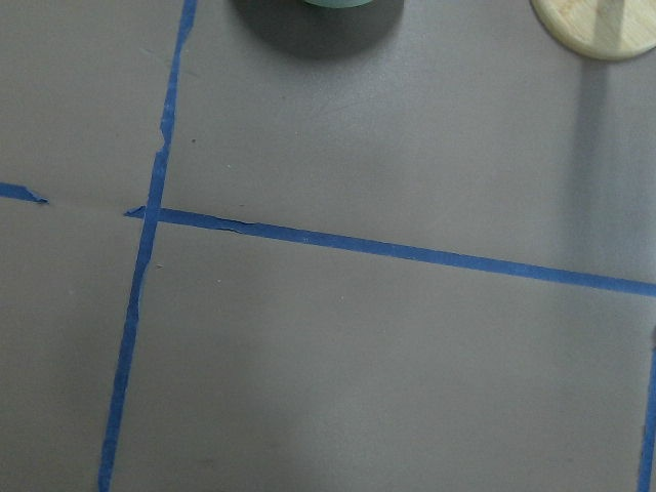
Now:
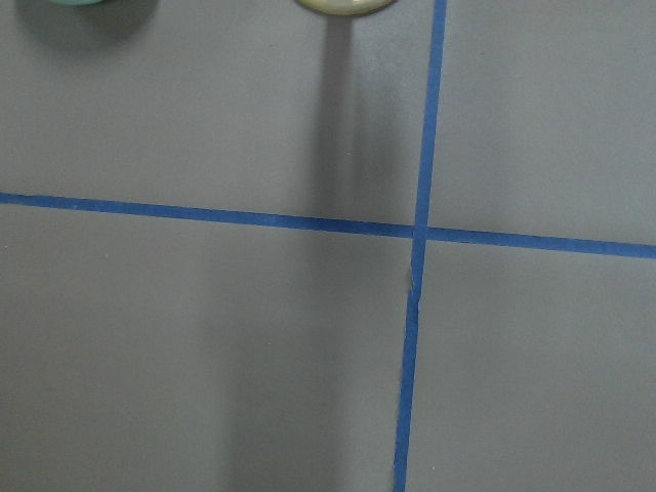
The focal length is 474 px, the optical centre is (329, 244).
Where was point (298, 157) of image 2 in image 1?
[551, 205]
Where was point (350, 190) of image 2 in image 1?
[601, 244]
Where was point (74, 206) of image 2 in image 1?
[303, 240]
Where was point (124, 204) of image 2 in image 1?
[362, 242]
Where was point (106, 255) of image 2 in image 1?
[341, 298]
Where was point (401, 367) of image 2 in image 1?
[644, 425]
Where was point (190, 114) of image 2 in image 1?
[437, 147]
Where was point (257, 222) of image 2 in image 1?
[508, 272]
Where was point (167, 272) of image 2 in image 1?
[411, 320]
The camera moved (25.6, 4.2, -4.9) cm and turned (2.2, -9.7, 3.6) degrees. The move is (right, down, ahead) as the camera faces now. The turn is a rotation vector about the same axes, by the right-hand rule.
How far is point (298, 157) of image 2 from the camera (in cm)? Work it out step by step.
Same point in image 1: (551, 205)
Lens distortion: small
Without the rotation = (551, 205) rotated by (-2.2, 9.7, -3.6) degrees = (655, 202)
Disparity in x = 655 - 298 = 357 px
Pixels from centre = 655 - 329 = 326 px
Depth = (focal length * move right - pixels from centre * move ahead) / disparity = (474 * 25.6 - 326 * (-4.9)) / 357 = (12134.4 - (-1597.4)) / 357 = 13731.8 / 357 = 38.5 cm
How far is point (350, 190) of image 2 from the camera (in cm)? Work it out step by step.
Same point in image 1: (601, 244)
Lens distortion: small
Without the rotation = (601, 244) rotated by (-2.2, 9.7, -3.6) degrees = (720, 241)
Disparity in x = 720 - 350 = 370 px
Pixels from centre = 720 - 329 = 391 px
Depth = (focal length * move right - pixels from centre * move ahead) / disparity = (474 * 25.6 - 391 * (-4.9)) / 370 = (12134.4 - (-1915.9)) / 370 = 14050.3 / 370 = 38.0 cm
